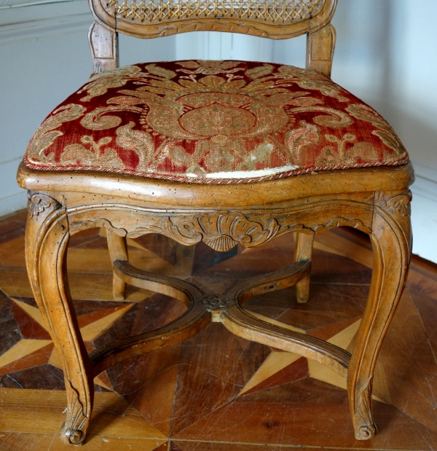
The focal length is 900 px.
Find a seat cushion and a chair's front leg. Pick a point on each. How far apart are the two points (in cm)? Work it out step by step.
Seat cushion: pixel (213, 124), depth ≈ 124.3 cm
Chair's front leg: pixel (58, 307), depth ≈ 129.4 cm
Difference across the image ≈ 34.1 cm
Depth difference = 129.4 - 124.3 = 5.1 cm
Total distance = sqrt(difference across the image^2 + depth difference^2) = sqrt(34.1^2 + 5.1^2) = 34.5 cm
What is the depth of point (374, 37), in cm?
193.1
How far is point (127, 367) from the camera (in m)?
1.602
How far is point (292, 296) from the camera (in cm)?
182.8
